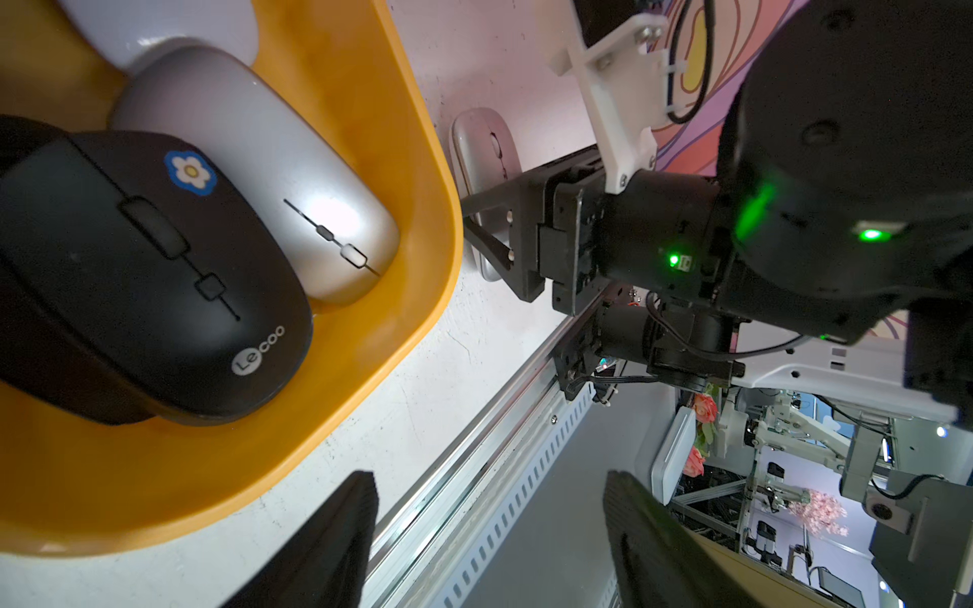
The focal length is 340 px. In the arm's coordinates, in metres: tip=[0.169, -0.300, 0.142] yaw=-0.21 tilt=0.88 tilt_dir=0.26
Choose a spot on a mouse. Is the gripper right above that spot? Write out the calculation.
Mouse: pixel (197, 96)
Going straight down, the gripper lands at: (310, 379)
Gap right in the picture ~ -0.042 m
Gap up in the picture ~ 0.113 m
Picture right, in the arm's axes = (cos(yaw), sin(yaw)) = (cos(-0.21), sin(-0.21)) = (0.978, -0.208)
Picture up, in the arm's axes = (-sin(yaw), cos(yaw)) = (0.208, 0.978)
Move = gap right * picture right + gap up * picture up = -0.042 * (0.978, -0.208) + 0.113 * (0.208, 0.978) = (-0.018, 0.119) m
Goal = tip + move = (0.169, -0.300) + (-0.018, 0.119) = (0.151, -0.181) m
Length of the move = sqrt((-0.018)**2 + 0.119**2) = 0.120 m
Lined up (within 0.02 m)? 0.120 >= 0.02, so no
